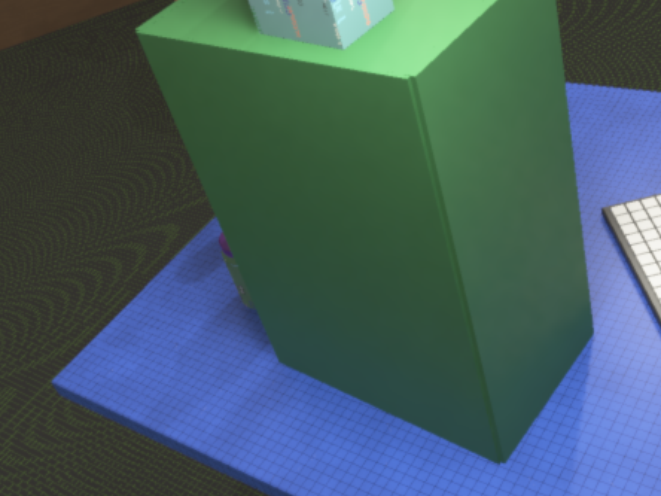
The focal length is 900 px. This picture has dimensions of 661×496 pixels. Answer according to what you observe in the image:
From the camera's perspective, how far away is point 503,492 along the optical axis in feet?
2.89

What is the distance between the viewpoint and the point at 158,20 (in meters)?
0.82

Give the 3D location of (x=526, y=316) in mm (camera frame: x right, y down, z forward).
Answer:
(186, 65, 855)

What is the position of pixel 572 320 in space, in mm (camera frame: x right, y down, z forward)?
(253, 76, 943)

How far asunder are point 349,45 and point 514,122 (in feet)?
0.53

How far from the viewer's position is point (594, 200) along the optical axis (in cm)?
116.4

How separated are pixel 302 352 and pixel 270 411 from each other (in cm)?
7.9

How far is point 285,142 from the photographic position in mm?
772

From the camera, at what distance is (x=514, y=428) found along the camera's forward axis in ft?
2.95

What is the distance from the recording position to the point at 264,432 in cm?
101.5

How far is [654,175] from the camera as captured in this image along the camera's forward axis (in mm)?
1171

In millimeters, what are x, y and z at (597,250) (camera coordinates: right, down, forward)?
(325, 4, 1094)

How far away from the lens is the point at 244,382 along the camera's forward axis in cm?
108.2

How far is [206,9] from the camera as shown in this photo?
2.651 feet
